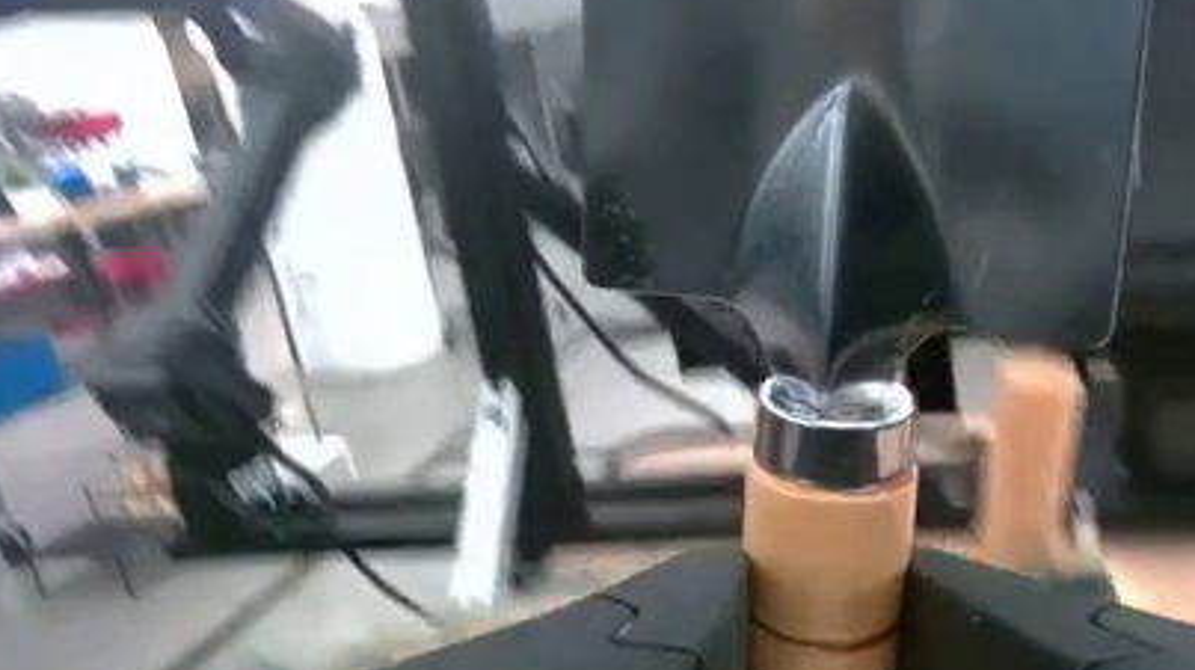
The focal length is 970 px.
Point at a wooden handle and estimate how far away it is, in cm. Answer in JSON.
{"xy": [1030, 466], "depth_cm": 19.6}
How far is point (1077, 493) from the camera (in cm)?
52.3
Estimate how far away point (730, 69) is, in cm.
9.0
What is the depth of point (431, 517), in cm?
63.8
